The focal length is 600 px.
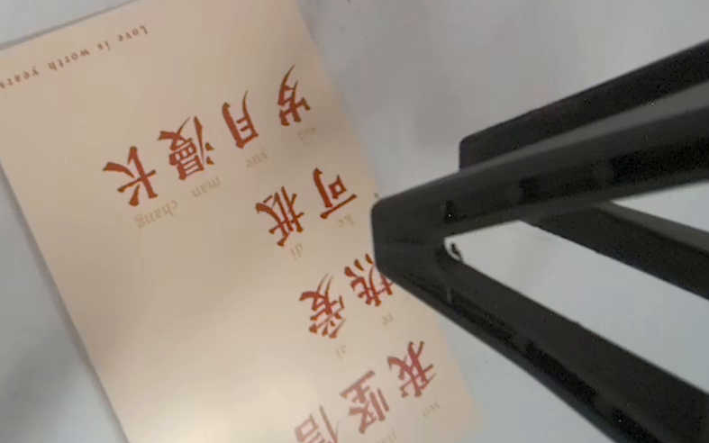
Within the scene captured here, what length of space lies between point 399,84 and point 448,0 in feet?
0.110

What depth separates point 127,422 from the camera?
0.140 m

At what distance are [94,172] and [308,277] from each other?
0.211ft

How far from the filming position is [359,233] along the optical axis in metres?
0.180

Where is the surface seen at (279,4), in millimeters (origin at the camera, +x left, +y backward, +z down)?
(22, -170, -58)

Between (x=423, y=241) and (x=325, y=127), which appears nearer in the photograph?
(x=423, y=241)

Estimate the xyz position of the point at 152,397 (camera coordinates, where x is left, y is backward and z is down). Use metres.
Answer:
(0.050, -0.144, 0.041)

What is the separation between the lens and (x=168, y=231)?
14.9cm

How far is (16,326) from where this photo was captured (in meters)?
0.128

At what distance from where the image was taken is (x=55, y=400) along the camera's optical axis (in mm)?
132

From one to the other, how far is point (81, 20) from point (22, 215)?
1.92 inches

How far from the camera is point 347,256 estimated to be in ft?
0.582

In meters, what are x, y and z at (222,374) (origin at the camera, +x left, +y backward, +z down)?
(0.035, -0.155, 0.037)

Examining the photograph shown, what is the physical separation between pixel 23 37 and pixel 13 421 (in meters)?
0.086

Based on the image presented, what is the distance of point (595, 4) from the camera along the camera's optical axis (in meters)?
0.239

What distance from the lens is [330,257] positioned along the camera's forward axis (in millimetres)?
174

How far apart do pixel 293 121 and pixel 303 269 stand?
0.039m

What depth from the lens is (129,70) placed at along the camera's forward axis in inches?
5.71

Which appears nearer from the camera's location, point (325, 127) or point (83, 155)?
point (83, 155)

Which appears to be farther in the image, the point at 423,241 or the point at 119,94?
the point at 119,94

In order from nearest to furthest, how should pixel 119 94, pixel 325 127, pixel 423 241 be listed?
1. pixel 423 241
2. pixel 119 94
3. pixel 325 127

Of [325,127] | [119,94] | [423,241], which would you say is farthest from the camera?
[325,127]

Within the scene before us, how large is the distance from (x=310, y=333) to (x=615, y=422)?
3.08 inches
